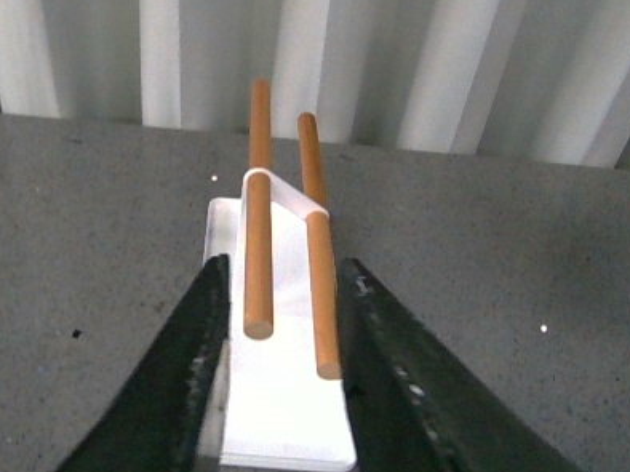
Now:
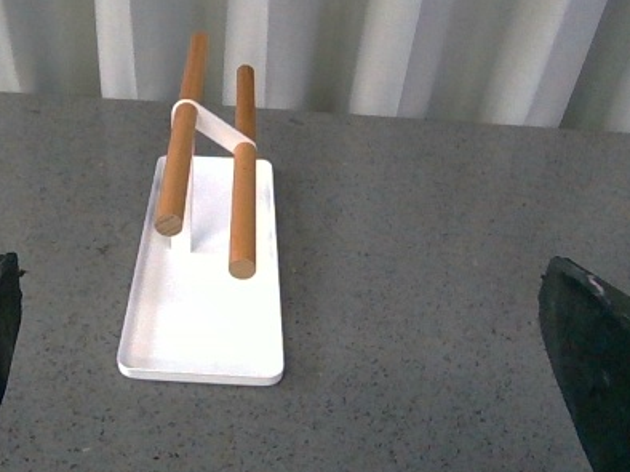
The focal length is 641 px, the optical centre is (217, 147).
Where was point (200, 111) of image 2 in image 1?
[273, 179]
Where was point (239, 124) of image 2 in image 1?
[307, 187]
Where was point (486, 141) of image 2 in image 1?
[543, 183]
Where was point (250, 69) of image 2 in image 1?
[312, 117]
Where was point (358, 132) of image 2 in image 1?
[411, 170]
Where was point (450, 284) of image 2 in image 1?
[519, 353]
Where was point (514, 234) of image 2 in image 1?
[580, 295]
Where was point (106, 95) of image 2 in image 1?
[148, 123]
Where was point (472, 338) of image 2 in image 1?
[548, 419]
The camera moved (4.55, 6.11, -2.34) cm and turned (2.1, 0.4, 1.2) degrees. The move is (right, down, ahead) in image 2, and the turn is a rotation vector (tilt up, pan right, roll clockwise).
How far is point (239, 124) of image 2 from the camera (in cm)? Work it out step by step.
In image 1: (307, 187)
Lens distortion: small
Without the rotation = (307, 187) rotated by (-2.1, -0.4, -1.2) degrees = (304, 209)
Shift in y = 209 - 124 = 85 px
Pixels from centre = 209 - 147 = 62 px
Depth = (focal length × move down - pixels from centre × move ahead) / shift = (641 × 6.11 - 62 × (-2.34)) / 85 = (3916.51 - (-145.08)) / 85 = 4061.59 / 85 = 47.8 cm
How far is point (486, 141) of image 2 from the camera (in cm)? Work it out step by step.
In image 1: (543, 183)
Lens distortion: small
Without the rotation = (543, 183) rotated by (-2.1, -0.4, -1.2) degrees = (539, 200)
Shift in y = 200 - 141 = 59 px
Pixels from centre = 200 - 147 = 53 px
Depth = (focal length × move down - pixels from centre × move ahead) / shift = (641 × 6.11 - 53 × (-2.34)) / 59 = (3916.51 - (-124.02)) / 59 = 4040.53 / 59 = 68.5 cm
